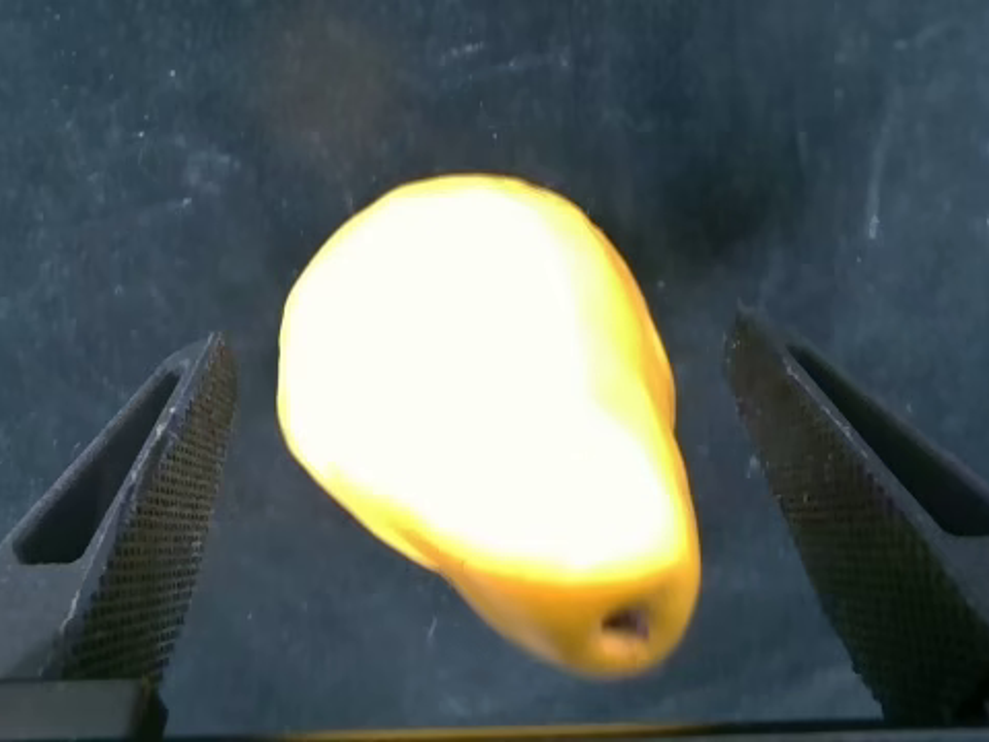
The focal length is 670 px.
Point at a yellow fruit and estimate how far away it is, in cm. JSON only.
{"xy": [476, 402], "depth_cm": 8.3}
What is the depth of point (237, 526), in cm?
16.2
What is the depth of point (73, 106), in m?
0.13
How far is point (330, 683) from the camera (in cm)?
18.1
